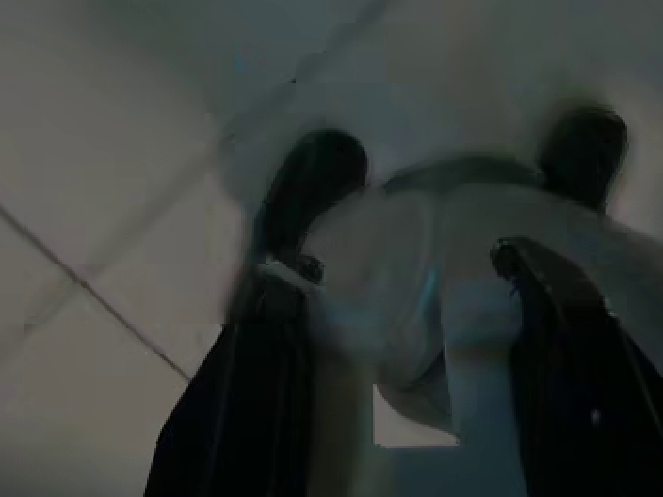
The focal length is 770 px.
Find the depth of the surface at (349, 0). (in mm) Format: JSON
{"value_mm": 620}
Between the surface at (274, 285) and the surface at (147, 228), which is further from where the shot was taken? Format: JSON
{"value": "surface at (147, 228)"}
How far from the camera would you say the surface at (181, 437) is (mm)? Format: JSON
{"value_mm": 76}
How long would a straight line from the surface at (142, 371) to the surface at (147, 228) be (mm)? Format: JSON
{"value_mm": 139}
